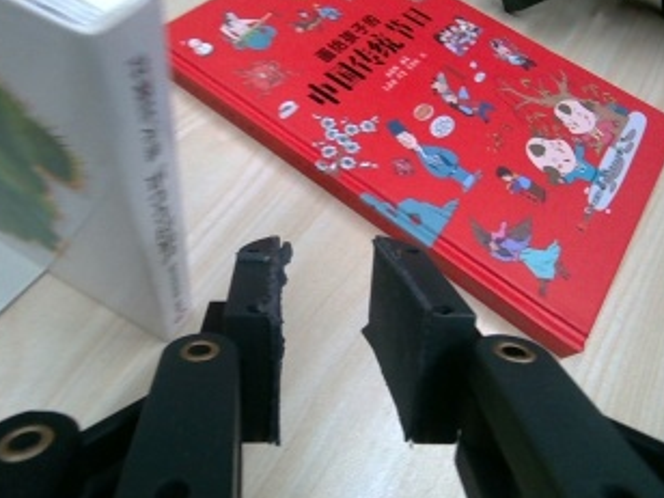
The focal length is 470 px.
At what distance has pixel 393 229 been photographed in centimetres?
20.7

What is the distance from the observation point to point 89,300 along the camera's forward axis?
169mm

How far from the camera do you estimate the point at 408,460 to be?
0.167m

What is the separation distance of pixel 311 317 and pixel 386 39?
0.555ft

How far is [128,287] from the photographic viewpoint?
0.142 metres

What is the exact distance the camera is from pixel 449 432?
83mm

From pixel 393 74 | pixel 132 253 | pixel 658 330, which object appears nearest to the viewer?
pixel 132 253

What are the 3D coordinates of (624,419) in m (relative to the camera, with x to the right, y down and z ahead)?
(0.113, 0.066, 0.193)

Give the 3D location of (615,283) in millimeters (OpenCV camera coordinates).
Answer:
(128, 16, 226)

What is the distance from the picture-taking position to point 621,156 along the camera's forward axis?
25.5 cm

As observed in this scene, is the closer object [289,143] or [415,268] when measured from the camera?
[415,268]

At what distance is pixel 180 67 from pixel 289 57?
0.186 ft

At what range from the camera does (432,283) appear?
0.278ft

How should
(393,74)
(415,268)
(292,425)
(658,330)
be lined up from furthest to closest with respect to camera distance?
(393,74), (658,330), (292,425), (415,268)

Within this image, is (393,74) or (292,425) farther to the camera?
(393,74)

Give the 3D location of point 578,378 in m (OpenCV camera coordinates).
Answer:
(0.098, 0.052, 0.198)

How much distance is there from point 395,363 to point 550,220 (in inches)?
6.39

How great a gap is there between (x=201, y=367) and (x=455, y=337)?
0.040 m

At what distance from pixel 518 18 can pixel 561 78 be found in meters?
0.073

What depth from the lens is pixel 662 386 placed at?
204 mm

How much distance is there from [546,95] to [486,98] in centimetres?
3.8

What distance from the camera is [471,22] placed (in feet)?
0.953
